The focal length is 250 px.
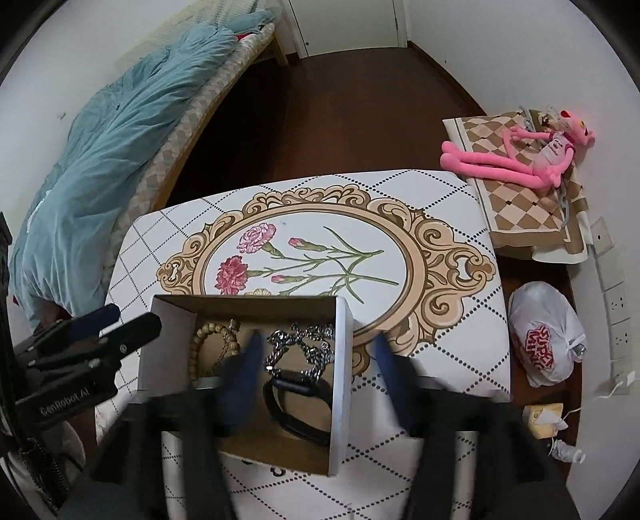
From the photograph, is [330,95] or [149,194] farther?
[330,95]

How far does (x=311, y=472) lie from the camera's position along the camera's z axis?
4.56 inches

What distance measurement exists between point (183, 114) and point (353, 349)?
0.736 metres

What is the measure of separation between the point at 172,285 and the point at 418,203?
317mm

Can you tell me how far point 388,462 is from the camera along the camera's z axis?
160 millimetres

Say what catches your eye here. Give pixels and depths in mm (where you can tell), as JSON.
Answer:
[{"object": "open cardboard box", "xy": [342, 360], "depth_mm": 139}, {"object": "black watch band", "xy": [300, 404]}, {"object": "silver chain necklace", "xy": [304, 344]}, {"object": "white plastic bag", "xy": [544, 340]}, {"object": "wooden bead bracelet", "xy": [200, 344]}, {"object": "blue quilt", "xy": [112, 159]}]

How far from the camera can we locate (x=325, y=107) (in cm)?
108.8

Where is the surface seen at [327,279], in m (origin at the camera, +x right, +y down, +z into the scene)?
(0.009, 0.007, 0.238)

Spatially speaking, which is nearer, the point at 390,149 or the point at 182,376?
the point at 182,376

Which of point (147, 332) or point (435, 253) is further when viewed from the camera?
point (435, 253)

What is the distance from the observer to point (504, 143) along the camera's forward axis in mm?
490

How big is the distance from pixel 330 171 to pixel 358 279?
773 millimetres

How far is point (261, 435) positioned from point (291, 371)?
0.070 meters

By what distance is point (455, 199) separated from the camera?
239mm

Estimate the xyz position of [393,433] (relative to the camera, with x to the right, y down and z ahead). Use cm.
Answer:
(6.4, 13.7, 17.0)

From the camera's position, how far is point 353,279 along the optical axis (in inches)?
9.16

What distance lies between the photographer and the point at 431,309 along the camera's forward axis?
0.204 metres

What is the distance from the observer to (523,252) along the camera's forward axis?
0.432 meters
